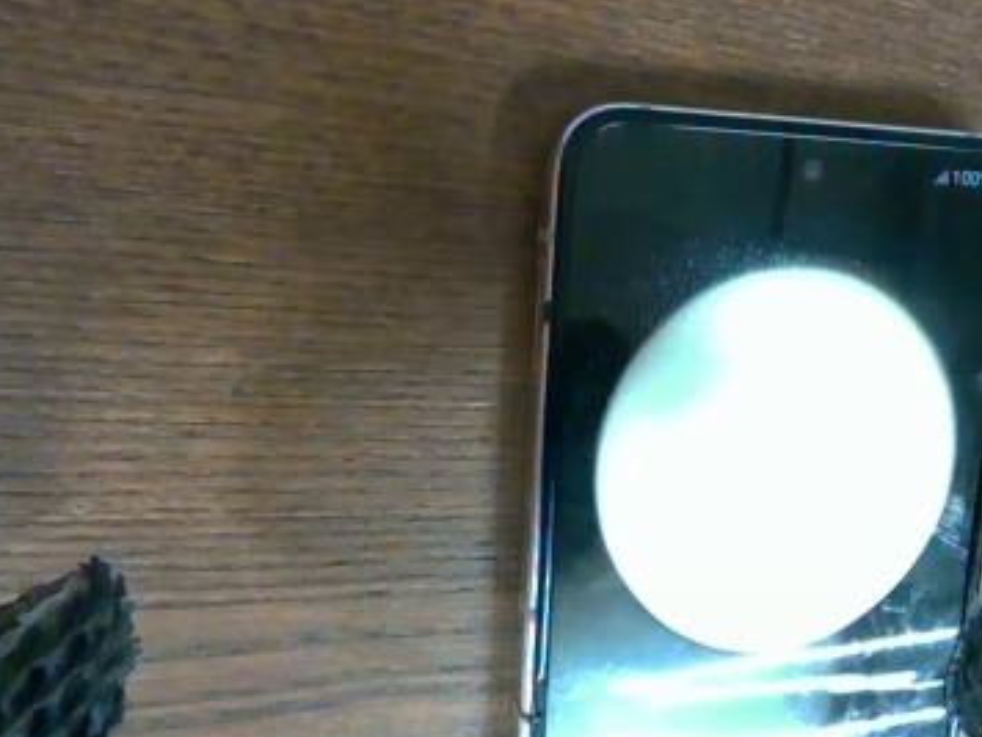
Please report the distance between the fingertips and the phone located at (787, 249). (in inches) About 2.4 inches.
